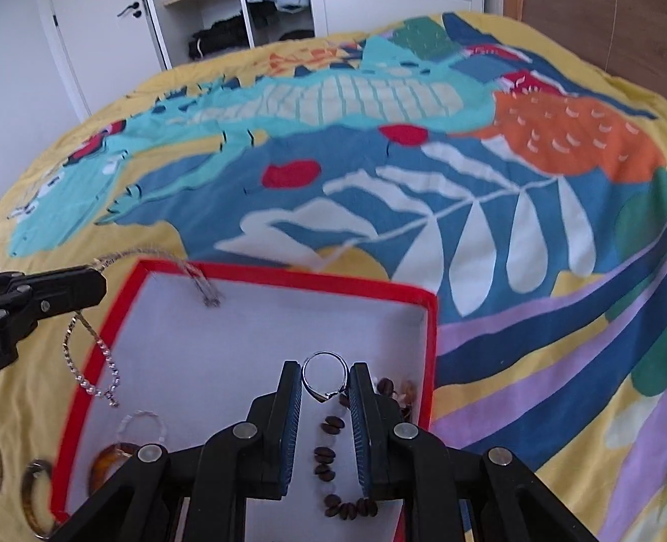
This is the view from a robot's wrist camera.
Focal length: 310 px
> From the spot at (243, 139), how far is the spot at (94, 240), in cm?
22.5 cm.
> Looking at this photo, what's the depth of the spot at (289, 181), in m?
0.299 m.
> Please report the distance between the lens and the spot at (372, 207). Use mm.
247 mm.
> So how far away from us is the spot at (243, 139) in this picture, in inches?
14.5 in.
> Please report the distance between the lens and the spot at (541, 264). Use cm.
19.8 cm.
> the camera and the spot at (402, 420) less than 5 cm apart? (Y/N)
N.
